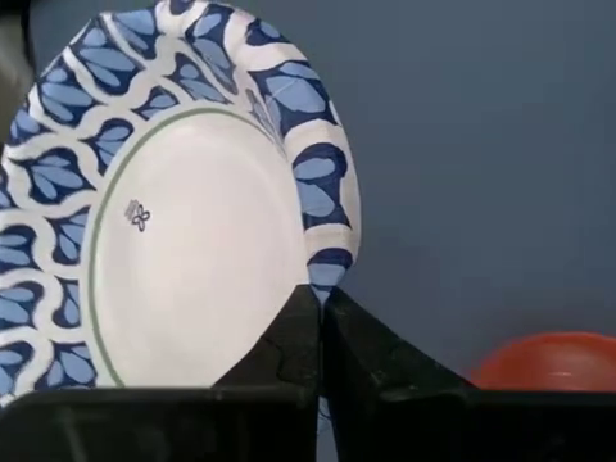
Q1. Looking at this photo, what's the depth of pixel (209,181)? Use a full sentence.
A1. Relative to the camera, pixel (209,181) sits at a depth of 0.172 metres.

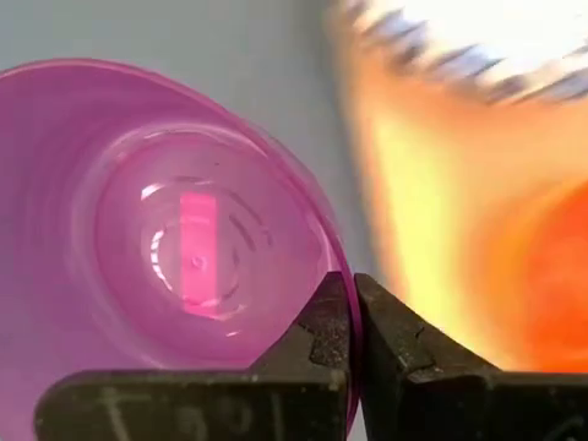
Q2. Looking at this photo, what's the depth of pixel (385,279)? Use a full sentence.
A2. Relative to the camera, pixel (385,279) sits at a depth of 0.231 metres.

